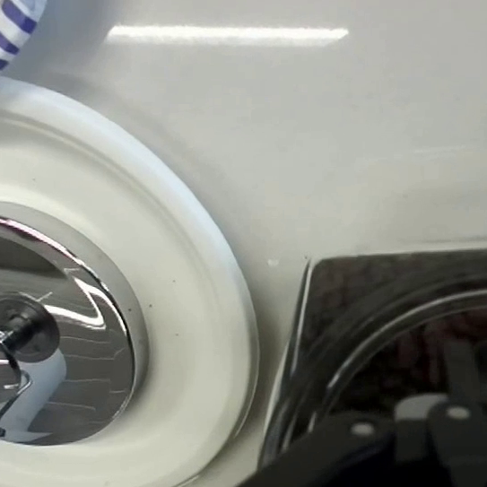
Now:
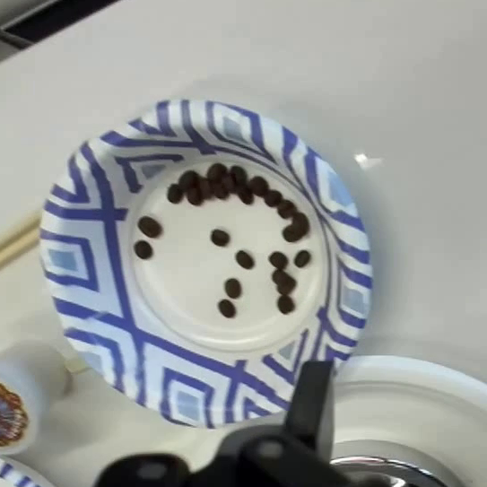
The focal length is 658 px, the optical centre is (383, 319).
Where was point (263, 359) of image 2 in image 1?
out of view
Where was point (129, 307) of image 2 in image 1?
out of view
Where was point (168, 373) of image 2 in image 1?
out of view
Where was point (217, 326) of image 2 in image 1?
out of view
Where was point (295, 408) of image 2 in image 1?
on the gripper
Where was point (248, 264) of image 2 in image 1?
out of view
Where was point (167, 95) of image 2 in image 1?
out of view
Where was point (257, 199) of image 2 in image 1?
out of view
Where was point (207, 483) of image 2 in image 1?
on the gripper
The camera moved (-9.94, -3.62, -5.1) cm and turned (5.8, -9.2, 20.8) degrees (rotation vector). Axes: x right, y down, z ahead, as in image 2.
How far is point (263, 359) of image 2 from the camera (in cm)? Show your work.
Same point in image 1: out of view, so can't triangulate
Depth ≈ 33.9 cm
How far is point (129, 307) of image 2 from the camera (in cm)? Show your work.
Same point in image 1: out of view, so can't triangulate
Depth ≈ 33.2 cm
